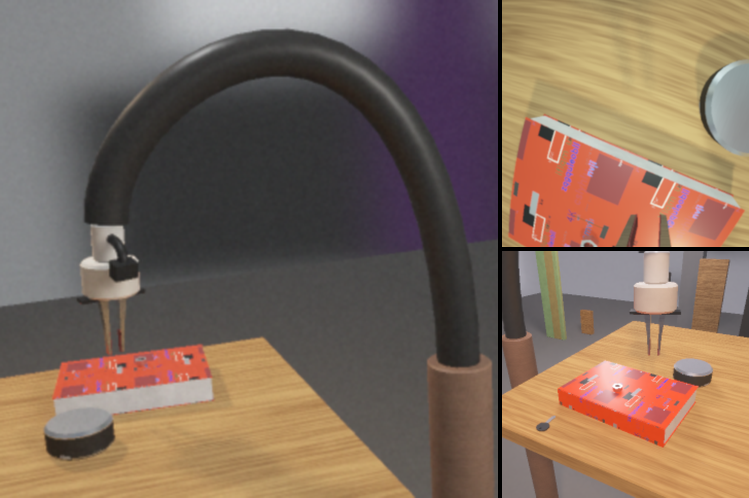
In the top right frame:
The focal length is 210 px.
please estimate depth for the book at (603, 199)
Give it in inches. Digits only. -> 7.1
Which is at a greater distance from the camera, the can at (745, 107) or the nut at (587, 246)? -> nut
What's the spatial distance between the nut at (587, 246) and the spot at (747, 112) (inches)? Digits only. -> 7.7
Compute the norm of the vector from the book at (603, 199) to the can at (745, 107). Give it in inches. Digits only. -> 5.7
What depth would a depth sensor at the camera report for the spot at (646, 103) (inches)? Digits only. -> 7.9
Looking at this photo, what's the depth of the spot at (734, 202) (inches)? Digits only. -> 7.0
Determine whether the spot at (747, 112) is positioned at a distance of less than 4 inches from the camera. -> No.
